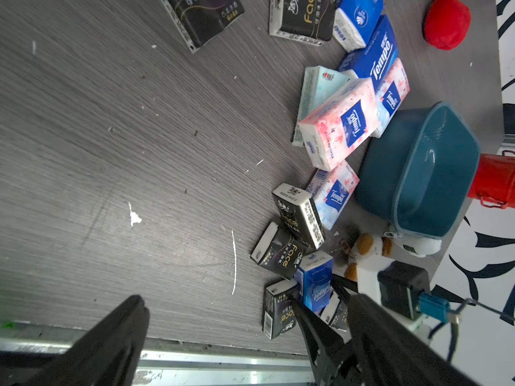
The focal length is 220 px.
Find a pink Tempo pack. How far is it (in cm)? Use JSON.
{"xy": [344, 121], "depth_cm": 19.2}
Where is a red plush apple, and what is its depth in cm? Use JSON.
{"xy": [449, 16], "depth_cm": 28.6}
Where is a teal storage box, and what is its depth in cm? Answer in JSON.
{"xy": [421, 162], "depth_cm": 39.1}
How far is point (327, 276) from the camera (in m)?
0.290
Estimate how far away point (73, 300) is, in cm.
17.2
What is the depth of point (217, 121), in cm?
19.5
